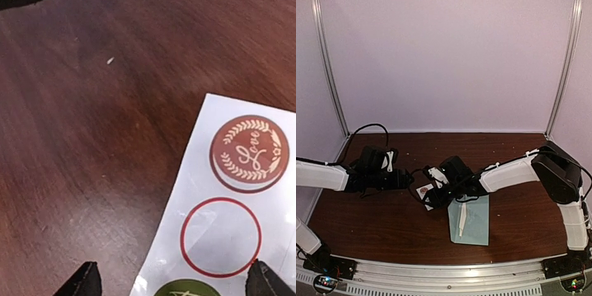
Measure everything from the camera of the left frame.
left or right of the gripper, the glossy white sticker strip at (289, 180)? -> Right.
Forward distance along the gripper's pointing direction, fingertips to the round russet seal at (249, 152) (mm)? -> 35 mm.
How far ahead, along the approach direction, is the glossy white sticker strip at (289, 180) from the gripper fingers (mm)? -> 22 mm.
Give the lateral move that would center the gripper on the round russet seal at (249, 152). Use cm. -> Right by 3.1 cm.
